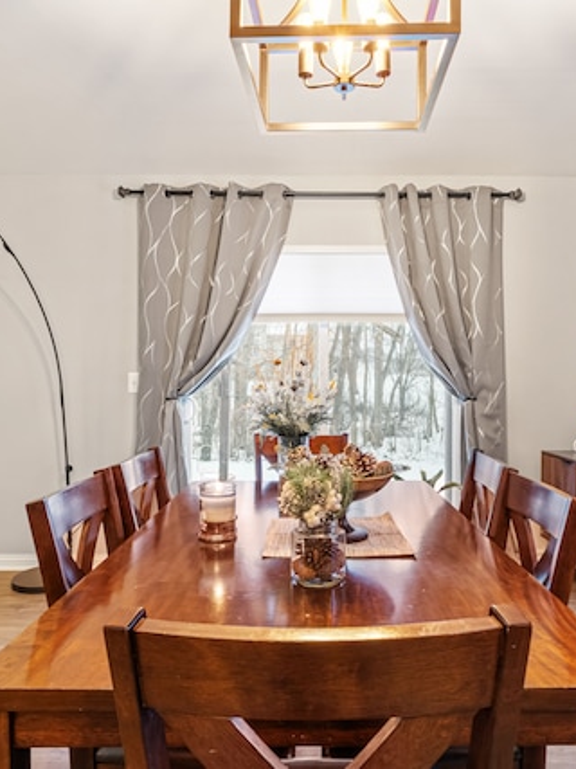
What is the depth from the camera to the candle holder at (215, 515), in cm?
160.4
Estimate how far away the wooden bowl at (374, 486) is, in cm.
156.2
